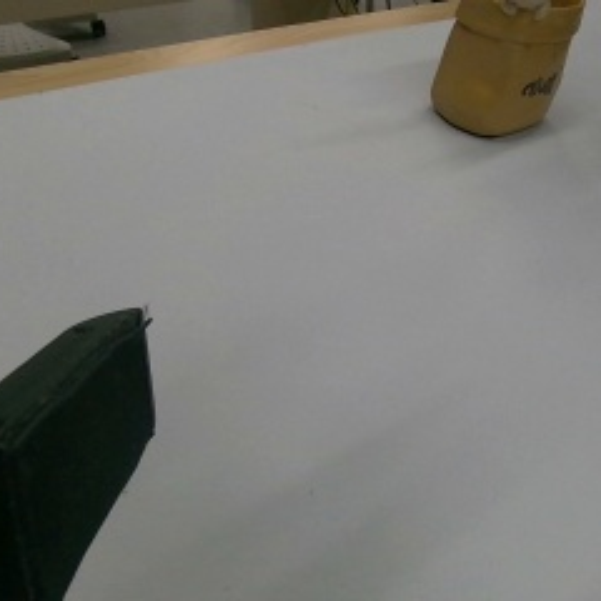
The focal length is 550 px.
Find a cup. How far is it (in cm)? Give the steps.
Position in the image: (502, 76)
Edges: (446, 40), (560, 78)
Apparent size = √((560 − 446)² + (78 − 40)²) = 120 px
Physical size ≈ 7.5 cm
Distance = focal length × physical size ÷ apparent size = 550 × 7.5 ÷ 120 = 34.4 cm
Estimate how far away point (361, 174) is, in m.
0.311
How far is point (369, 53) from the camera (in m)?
0.440
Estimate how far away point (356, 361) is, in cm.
21.4
